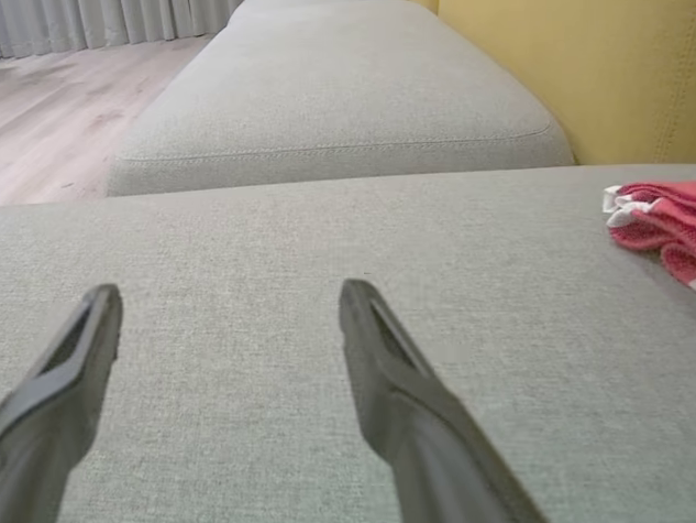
**Question:** Give me the range from the camera to the surface at column 512, row 99. Measure in centimetres. Number only.
**Answer:** 70.5

**Question:** Find the distance between the surface at column 148, row 175 and the camera. Measure in centimetres. Number only.
**Answer:** 61.6

**Question:** Tell me: the surface at column 101, row 126 or the surface at column 50, row 8, which is nearer the camera?
**Answer:** surface at column 101, row 126

**Question:** depth from camera for the surface at column 124, row 24
Measure in centimetres. Number only.
**Answer:** 335.2

**Question:** Which one's nearer, the surface at column 528, row 52 or the surface at column 427, row 511?
**Answer:** surface at column 427, row 511

